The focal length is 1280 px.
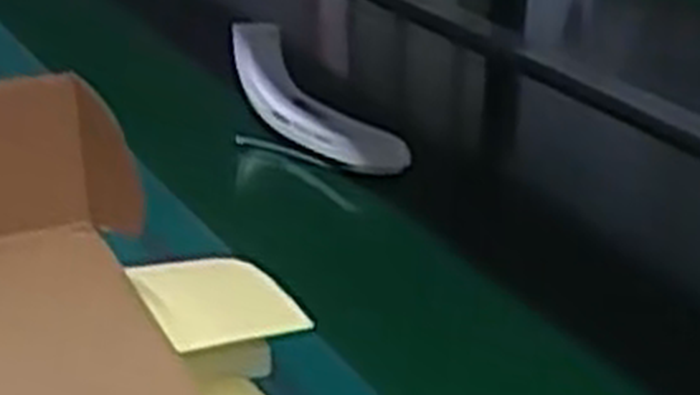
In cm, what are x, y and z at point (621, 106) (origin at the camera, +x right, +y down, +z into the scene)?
(22.4, -7.4, 106.6)

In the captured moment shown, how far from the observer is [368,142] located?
0.918 meters

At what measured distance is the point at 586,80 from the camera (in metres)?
1.141

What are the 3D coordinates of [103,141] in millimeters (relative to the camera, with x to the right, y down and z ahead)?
(-102, -23, 535)

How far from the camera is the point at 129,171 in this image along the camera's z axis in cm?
53.7

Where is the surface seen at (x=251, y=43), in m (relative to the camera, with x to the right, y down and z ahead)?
(-0.079, -0.123, 1.045)

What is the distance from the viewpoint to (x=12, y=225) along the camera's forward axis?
21.05 inches

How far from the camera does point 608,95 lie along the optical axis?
3.552 feet

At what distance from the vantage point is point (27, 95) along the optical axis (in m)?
0.526

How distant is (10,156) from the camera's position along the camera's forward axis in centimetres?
52.8

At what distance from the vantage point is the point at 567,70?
1.161 m

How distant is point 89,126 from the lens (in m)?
0.533
